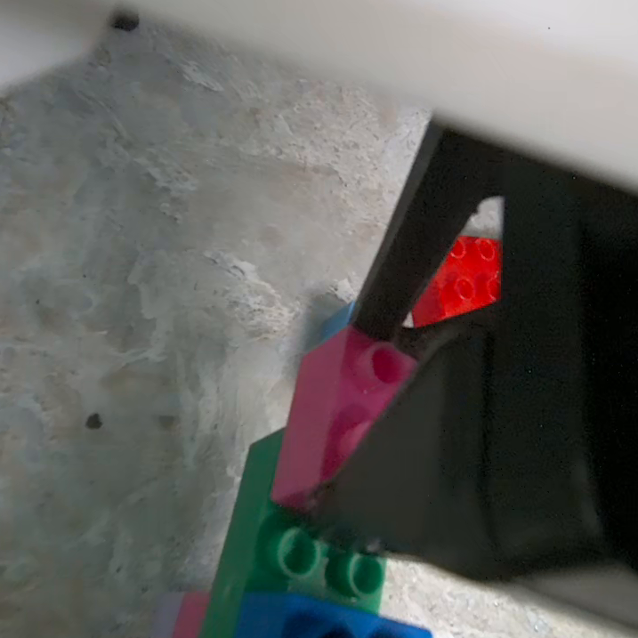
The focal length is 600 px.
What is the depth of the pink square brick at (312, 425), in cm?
11.1
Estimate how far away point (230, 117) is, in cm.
21.6
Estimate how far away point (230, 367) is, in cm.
18.8
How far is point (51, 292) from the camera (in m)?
0.167
